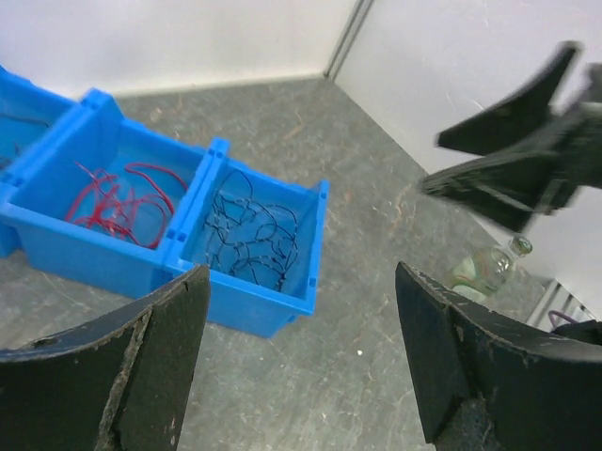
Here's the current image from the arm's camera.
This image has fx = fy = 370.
range to pixel x=193, y=226: 37.6cm
range to pixel x=483, y=234: 77.3cm
range to pixel x=330, y=59: 94.8cm
range to pixel x=569, y=238: 72.5cm
range to pixel x=418, y=85: 83.4cm
range to pixel x=239, y=32: 70.4cm
range to pixel x=63, y=240: 34.0cm
3D dist pixel x=569, y=238 to pixel x=239, y=32: 76.3cm
